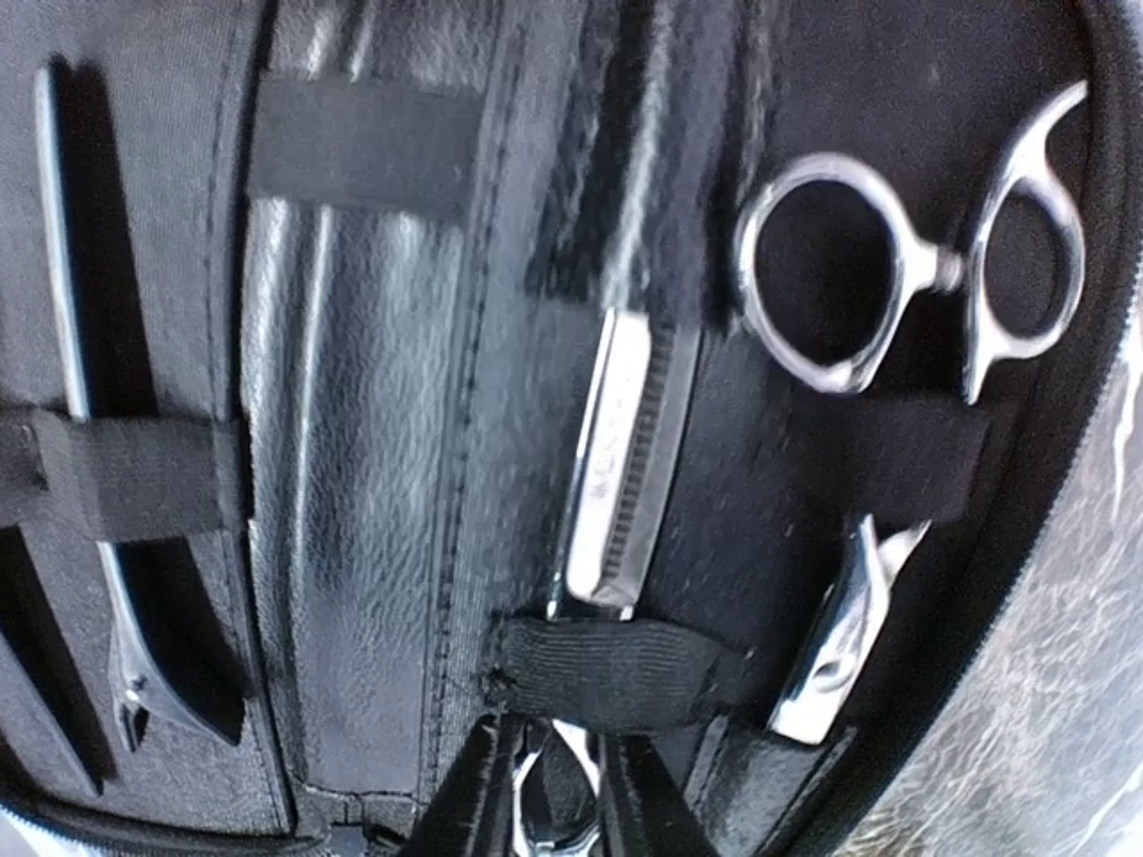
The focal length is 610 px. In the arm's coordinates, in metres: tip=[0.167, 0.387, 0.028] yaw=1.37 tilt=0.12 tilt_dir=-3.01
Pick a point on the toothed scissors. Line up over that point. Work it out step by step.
Toothed scissors: at (625, 463)
Where the gripper would land: (558, 734)
Error right in the image ≈ 0.008 m
Error up in the image ≈ 0.049 m
Image right, in the arm's axes = (cos(yaw), sin(yaw)) = (cos(1.37), sin(1.37)) = (0.199, 0.980)
Image up, in the arm's axes = (-sin(yaw), cos(yaw)) = (-0.980, 0.199)
Move = error right * image right + error up * image up = 0.008 * (0.199, 0.980) + 0.049 * (-0.980, 0.199) = (-0.046, 0.018) m
Goal = tip + move = (0.167, 0.387) + (-0.046, 0.018) = (0.121, 0.405) m
Distance to move = sqrt((-0.046)^2 + 0.018^2) = 0.049 m
Lined up before moving (within 0.02 m)? 0.049 >= 0.02, so no
